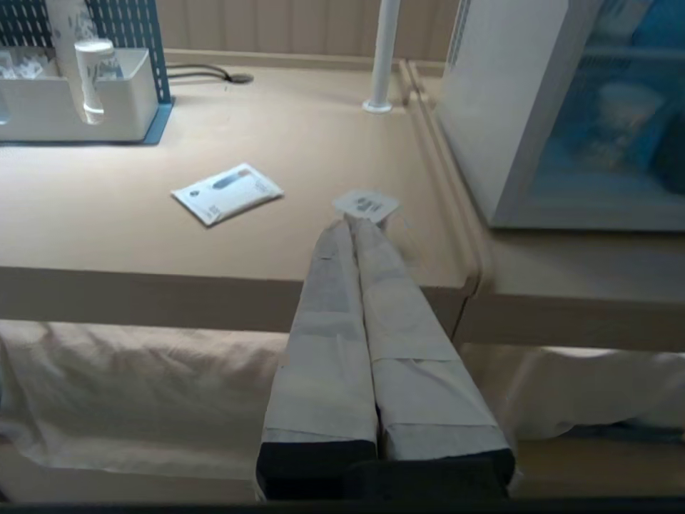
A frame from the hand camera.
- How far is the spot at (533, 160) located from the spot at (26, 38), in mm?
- Approximately 797 millimeters
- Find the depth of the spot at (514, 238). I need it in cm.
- Approximately 61.2 centimeters
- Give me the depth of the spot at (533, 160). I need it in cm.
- Approximately 54.2 centimeters
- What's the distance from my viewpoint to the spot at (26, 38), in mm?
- Approximately 725 millimeters
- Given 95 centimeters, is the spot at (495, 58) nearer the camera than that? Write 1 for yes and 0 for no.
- 1
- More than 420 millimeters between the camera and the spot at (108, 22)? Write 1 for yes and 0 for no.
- 1
